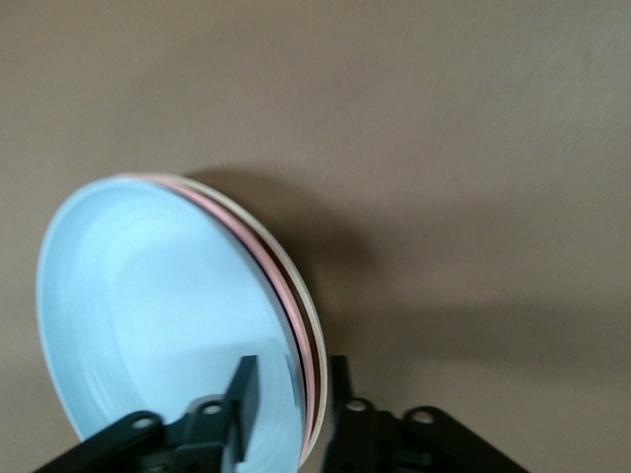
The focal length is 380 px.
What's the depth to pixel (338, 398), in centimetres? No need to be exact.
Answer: 12 cm
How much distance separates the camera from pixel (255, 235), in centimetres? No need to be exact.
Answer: 16 cm
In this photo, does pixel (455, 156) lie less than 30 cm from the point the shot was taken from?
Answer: Yes
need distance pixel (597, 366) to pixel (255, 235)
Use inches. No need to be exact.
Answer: 6 in
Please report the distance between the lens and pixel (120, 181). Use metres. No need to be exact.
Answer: 0.16 m
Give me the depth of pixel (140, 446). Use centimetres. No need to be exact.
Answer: 10 cm
